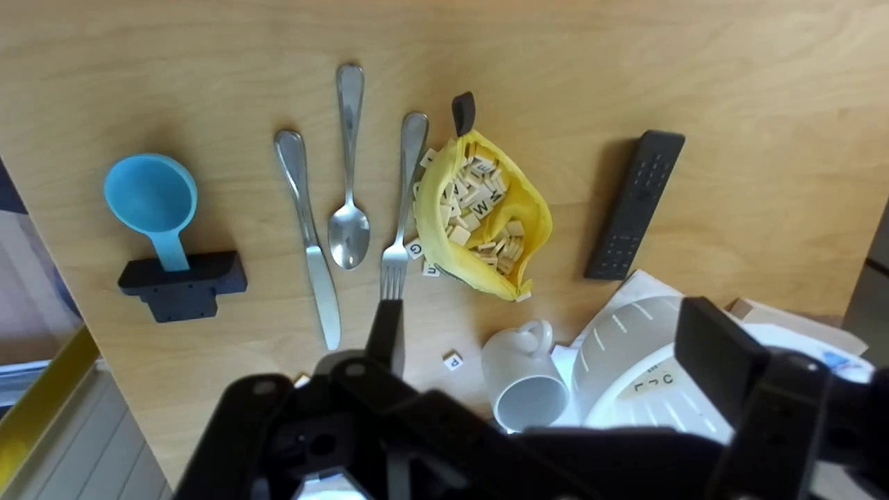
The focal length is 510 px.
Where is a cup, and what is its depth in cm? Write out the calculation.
Position in the image: (513, 361)
Edge pixels: (486, 386), (556, 368)
Span in pixels = √((556 - 486)² + (386 - 368)²) = 72 px
Physical span ≈ 7.8 cm
Distance = focal length × physical span / span in pixels = 510 × 7.8 / 72 = 55.2 cm
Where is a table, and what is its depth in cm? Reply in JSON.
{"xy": [756, 159], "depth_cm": 55.7}
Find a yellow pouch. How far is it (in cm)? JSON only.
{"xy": [535, 212], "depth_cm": 50.5}
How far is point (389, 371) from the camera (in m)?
0.123
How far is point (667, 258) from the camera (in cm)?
60.5
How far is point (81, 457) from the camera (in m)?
1.121
